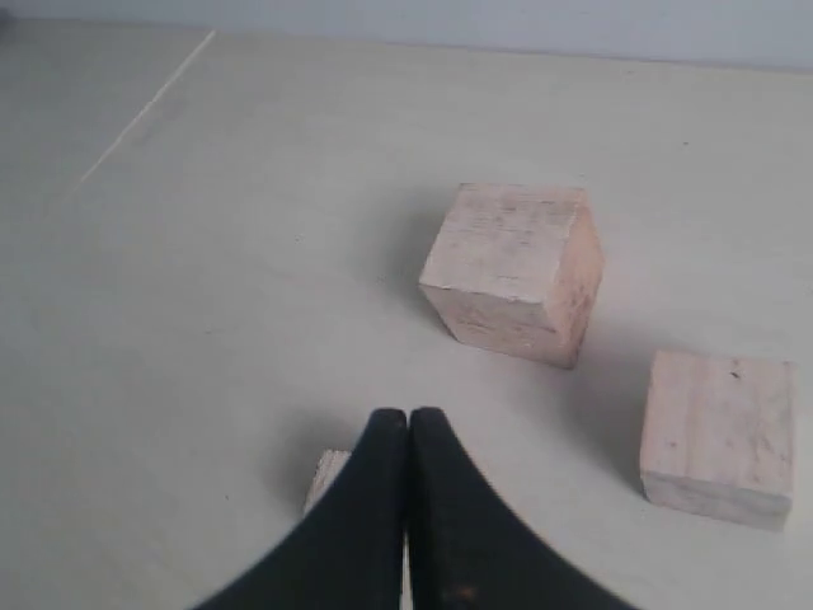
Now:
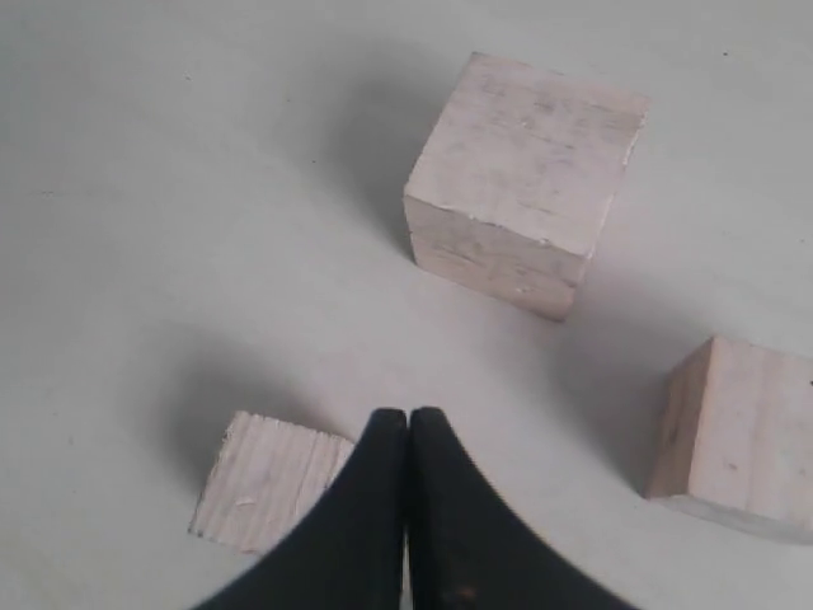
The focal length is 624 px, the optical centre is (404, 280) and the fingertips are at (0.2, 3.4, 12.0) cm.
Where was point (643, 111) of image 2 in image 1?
[577, 198]
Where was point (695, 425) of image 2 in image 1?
[647, 419]
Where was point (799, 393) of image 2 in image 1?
[724, 383]
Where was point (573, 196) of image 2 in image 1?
[531, 264]
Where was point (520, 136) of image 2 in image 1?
[493, 231]
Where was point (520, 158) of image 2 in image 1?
[494, 246]
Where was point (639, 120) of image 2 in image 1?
[573, 205]
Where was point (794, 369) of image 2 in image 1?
[719, 365]
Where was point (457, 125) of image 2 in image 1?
[452, 232]
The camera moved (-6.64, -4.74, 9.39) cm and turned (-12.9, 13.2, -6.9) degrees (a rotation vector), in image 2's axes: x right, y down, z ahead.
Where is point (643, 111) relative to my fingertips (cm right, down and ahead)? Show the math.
Match in image 1: (577, 198)
Lens distortion: small
Without the rotation = (577, 198) rotated by (12.9, -13.2, 6.9) degrees = (451, 68)
Disparity in x = 451 - 643 = -192 px
Pixels from centre = 451 - 404 = 47 px
Depth = (focal length * move right - pixels from centre * move ahead) / disparity = (624 * (-6.64) - 47 * 9.39) / (-192) = (-4143.36 - 441.33) / (-192) = -4584.69 / (-192) = 23.9 cm
Right of the camera: about 9.0 cm
Down from the camera: about -6.4 cm
Offset = (right, down, depth) - fingertips = (9.0, -6.4, 23.9) - (0.2, 3.4, 12.0) = (8.8, -9.8, 11.9) cm
Is that point where the fingertips would close? no
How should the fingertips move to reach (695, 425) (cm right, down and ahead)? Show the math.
Match in image 1: (647, 419)
Lens distortion: small
Without the rotation = (647, 419) rotated by (12.9, -13.2, 6.9) degrees = (480, 290)
Disparity in x = 480 - 695 = -215 px
Pixels from centre = 480 - 404 = 76 px
Depth = (focal length * move right - pixels from centre * move ahead) / disparity = (624 * (-6.64) - 76 * 9.39) / (-215) = (-4143.36 - 713.64) / (-215) = -4857 / (-215) = 22.6 cm
Right of the camera = (x - centre x) * depth / focal length = (695 - 404) * 22.6 / 624 = 10.5 cm
Down from the camera = (y - centre y) * depth / focal length = (425 - 280) * 22.6 / 624 = 5.3 cm
Offset = (right, down, depth) - fingertips = (10.5, 5.3, 22.6) - (0.2, 3.4, 12.0) = (10.3, 1.9, 10.6) cm
Is that point where the fingertips would close? no
